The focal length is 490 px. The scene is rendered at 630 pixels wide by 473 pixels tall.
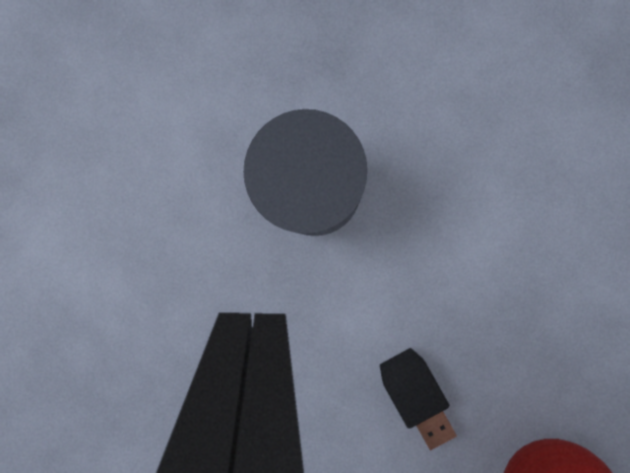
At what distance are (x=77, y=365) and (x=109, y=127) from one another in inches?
3.96

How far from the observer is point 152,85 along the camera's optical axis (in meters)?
0.20

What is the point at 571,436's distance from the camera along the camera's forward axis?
19.4 centimetres

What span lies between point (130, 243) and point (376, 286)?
10.4 centimetres

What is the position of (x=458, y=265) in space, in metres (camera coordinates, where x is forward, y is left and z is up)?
(0.197, -0.058, -0.012)

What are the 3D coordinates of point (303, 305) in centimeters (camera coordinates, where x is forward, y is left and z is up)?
(20.0, 0.5, -2.8)

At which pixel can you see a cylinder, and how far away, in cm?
[305,171], 14.9 cm

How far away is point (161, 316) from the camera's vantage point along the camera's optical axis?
204mm

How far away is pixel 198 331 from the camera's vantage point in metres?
0.20

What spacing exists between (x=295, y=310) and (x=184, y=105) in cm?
9.7

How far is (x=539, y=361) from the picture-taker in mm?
195

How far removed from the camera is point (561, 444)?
0.17 metres

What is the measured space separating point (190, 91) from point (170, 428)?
0.14 meters

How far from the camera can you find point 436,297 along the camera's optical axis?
0.648 ft

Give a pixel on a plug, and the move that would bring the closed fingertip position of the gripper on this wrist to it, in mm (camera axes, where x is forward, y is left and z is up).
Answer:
(417, 396), offset (81, -52, -40)

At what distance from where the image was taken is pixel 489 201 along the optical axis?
0.20 meters
